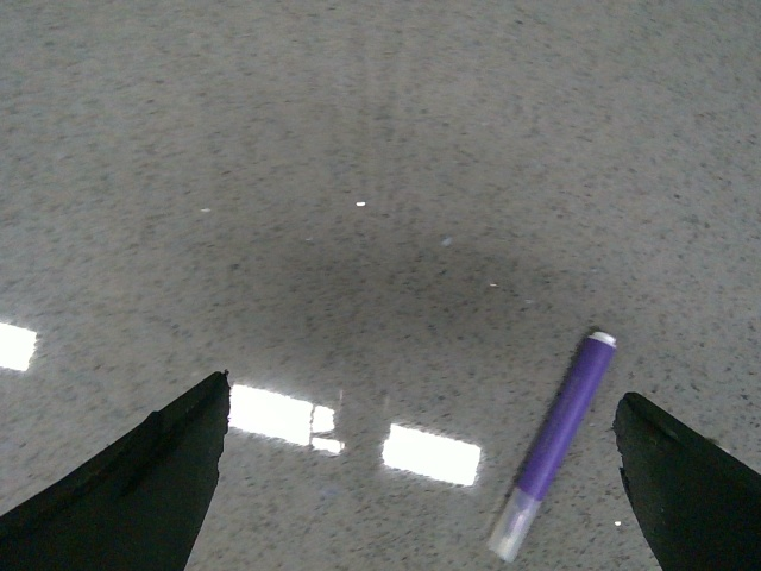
Determine the axial distance between the fingertips and the purple pen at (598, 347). Tell me briefly. Answer: 13.4 cm forward.
Which direction, left or right, aligns the end effector with the purple pen? Answer in a sentence. Answer: For the purple pen, it's right.
